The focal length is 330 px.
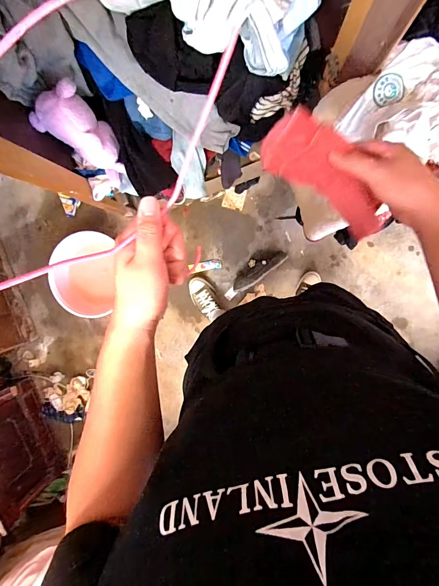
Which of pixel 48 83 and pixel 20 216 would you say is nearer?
pixel 48 83

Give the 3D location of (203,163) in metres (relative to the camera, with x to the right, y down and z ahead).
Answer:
(-0.044, -0.364, 0.915)

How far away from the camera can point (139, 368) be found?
0.369 m

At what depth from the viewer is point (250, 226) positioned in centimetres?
142.5

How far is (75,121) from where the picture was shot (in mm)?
801

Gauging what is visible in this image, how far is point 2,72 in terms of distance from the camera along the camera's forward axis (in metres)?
0.666

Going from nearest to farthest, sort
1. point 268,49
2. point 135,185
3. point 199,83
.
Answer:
point 268,49 < point 199,83 < point 135,185

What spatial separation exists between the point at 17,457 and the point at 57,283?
735 mm

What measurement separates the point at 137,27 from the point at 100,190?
42.5cm

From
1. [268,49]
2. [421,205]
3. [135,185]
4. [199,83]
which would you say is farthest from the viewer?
[135,185]

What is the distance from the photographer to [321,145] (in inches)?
16.93

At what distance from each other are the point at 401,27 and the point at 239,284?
975mm

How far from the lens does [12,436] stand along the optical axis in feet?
4.501

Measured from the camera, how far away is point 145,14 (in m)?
0.678

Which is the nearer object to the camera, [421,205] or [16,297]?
[421,205]

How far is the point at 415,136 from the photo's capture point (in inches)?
23.65

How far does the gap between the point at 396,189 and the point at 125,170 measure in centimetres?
78.2

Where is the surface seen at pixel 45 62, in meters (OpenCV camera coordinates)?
(-0.403, -0.534, 0.757)

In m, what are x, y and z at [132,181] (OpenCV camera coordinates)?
(-0.255, -0.329, 0.960)

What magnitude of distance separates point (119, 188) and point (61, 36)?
0.359 meters

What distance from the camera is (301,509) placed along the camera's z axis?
0.193 metres

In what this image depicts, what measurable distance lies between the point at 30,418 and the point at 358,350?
162.9 cm

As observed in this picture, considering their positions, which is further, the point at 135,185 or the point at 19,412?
the point at 19,412
